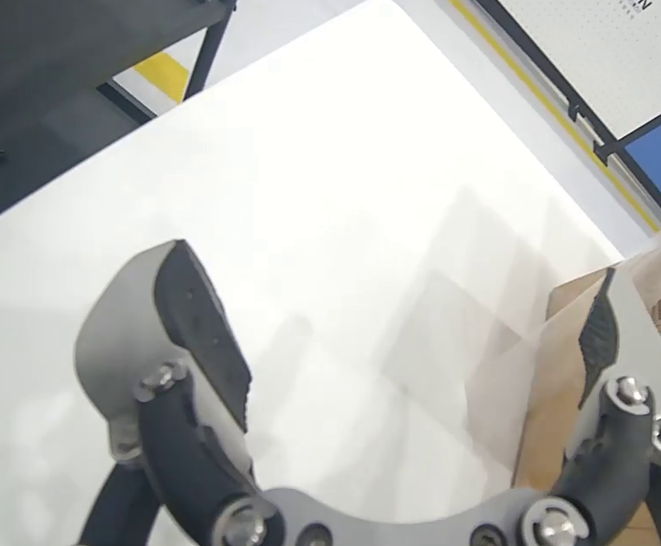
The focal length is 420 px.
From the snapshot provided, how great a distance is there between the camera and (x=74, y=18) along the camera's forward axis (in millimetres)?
506

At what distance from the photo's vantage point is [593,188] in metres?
1.956

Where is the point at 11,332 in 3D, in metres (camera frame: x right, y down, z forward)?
(-0.141, 0.026, 0.203)

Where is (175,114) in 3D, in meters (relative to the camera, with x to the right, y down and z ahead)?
(-0.099, -0.101, 0.277)

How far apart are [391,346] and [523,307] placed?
6.61 inches

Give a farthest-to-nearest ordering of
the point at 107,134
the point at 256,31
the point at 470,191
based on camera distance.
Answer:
the point at 256,31
the point at 107,134
the point at 470,191

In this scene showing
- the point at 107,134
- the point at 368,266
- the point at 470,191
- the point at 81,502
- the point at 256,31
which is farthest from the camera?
the point at 256,31

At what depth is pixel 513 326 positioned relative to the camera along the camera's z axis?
366mm

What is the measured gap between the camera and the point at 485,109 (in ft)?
1.562

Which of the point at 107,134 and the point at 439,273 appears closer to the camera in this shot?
the point at 439,273

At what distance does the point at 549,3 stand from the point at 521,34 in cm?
19.3

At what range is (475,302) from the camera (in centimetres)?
35.3

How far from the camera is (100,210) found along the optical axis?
0.779 ft

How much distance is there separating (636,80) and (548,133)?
57.6 cm

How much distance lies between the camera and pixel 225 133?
0.290m

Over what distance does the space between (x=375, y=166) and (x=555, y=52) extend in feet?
7.331

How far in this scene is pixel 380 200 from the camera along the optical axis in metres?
0.340

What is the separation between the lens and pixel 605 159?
2162 millimetres

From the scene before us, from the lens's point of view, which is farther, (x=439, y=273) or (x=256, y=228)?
(x=439, y=273)

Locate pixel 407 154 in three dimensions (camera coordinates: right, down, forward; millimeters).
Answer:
(71, -110, 376)

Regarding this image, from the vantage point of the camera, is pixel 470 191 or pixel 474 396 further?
pixel 470 191

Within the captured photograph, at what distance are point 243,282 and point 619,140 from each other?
2640 millimetres

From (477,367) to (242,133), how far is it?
10.04 inches
